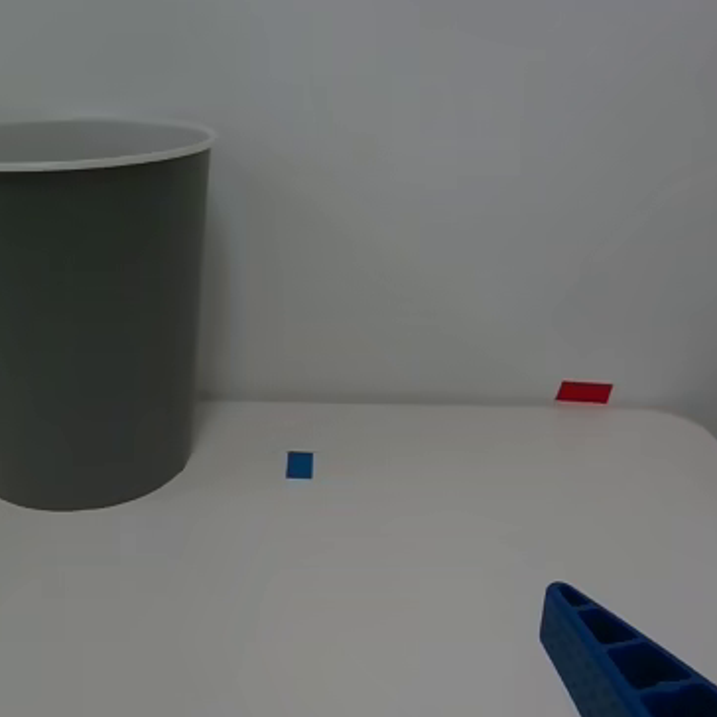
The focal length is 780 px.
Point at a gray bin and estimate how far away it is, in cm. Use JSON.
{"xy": [60, 314], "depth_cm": 45.1}
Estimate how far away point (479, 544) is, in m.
0.467
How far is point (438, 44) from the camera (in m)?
0.522
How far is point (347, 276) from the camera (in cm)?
60.8
